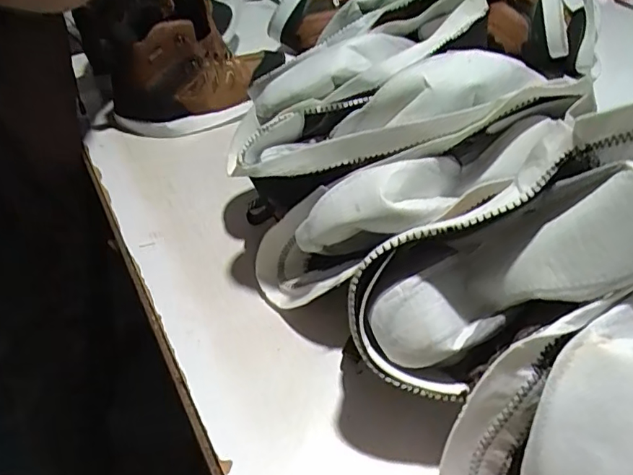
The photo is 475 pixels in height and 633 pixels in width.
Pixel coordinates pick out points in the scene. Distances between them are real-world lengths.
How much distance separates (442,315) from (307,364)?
0.452ft

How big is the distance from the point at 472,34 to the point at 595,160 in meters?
0.256

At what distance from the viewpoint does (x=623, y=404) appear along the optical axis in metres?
0.295

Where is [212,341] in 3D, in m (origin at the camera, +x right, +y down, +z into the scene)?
(-0.091, 0.091, 0.468)

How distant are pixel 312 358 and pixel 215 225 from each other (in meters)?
0.205

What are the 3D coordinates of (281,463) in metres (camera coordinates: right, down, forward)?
(-0.025, 0.161, 0.383)

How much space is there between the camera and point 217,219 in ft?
1.919

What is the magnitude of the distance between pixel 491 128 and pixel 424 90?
6.6cm

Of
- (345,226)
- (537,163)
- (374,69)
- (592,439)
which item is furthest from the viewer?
(374,69)

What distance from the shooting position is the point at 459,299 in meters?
0.396

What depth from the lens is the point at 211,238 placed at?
1.851 ft

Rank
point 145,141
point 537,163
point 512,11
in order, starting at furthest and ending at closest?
point 512,11, point 145,141, point 537,163

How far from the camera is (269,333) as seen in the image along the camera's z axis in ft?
1.556

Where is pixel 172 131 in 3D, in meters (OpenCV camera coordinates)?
(-0.198, -0.145, 0.735)

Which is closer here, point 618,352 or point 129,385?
point 618,352

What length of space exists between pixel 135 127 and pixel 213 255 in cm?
30.0

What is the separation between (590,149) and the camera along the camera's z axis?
34.1cm

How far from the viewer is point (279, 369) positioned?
44.8 cm

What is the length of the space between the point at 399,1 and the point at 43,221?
50.9cm

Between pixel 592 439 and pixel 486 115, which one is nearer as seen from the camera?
pixel 592 439

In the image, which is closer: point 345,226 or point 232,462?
point 232,462

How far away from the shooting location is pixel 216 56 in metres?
0.733

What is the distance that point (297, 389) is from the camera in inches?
16.95
